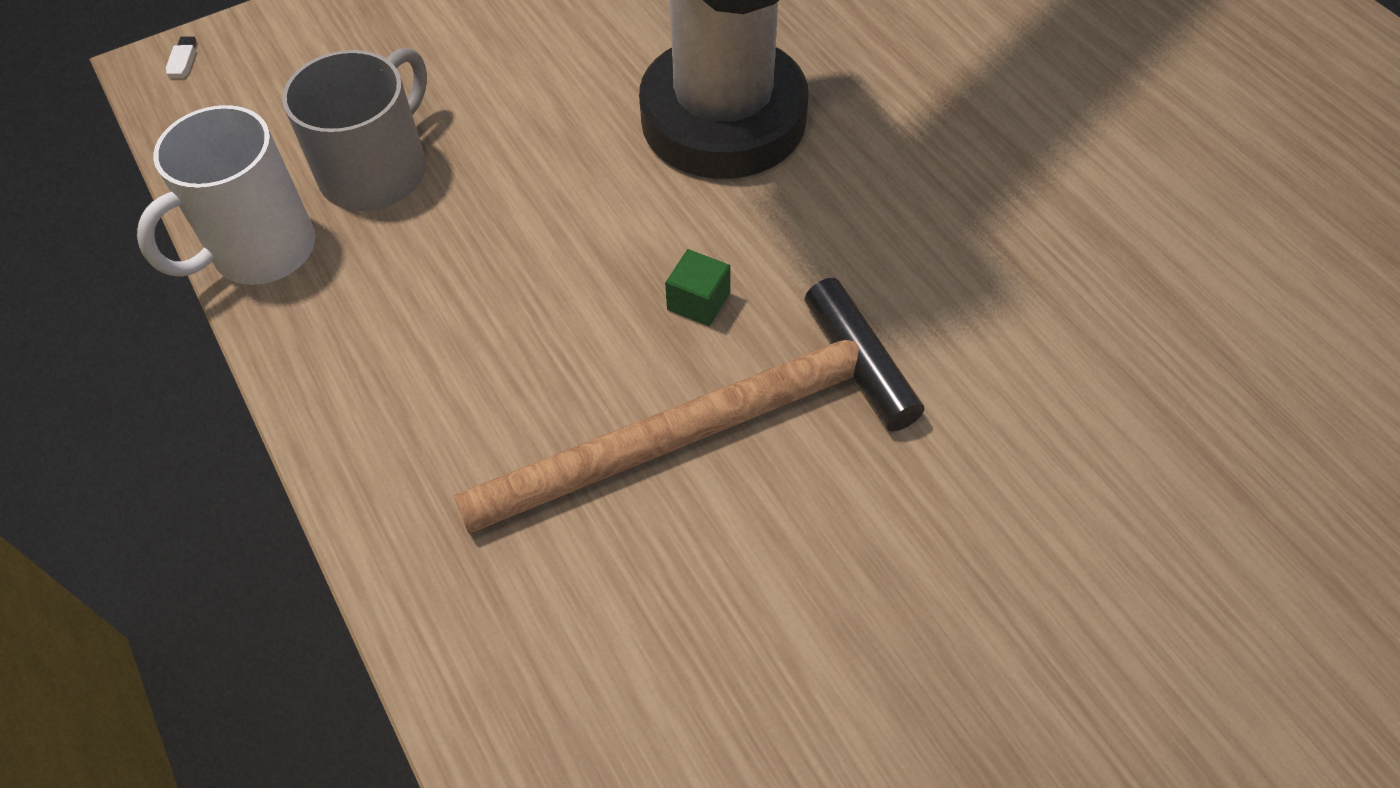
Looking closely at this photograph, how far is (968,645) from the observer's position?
634 mm

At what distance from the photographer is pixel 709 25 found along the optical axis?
2.439 ft

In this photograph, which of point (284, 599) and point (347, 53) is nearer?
point (347, 53)

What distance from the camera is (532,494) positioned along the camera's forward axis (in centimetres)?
66.8

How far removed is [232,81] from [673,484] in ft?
1.677

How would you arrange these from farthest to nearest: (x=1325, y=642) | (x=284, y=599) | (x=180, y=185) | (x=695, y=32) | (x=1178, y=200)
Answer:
(x=284, y=599) → (x=1178, y=200) → (x=695, y=32) → (x=180, y=185) → (x=1325, y=642)

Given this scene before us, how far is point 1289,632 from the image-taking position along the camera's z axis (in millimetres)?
635

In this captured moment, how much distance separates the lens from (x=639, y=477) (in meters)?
0.696

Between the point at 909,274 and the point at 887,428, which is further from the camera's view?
the point at 909,274

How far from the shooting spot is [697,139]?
804 millimetres

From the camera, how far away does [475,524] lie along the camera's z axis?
0.662 metres

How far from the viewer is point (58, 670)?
124.0 cm

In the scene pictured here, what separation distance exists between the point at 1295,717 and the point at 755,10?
52.0 centimetres

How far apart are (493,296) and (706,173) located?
0.594 ft

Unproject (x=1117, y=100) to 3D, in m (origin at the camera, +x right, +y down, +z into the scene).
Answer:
(0.322, -0.226, 0.868)

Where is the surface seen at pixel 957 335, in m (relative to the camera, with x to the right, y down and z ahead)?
(0.172, -0.039, 0.750)

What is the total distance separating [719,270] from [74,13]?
209.8cm
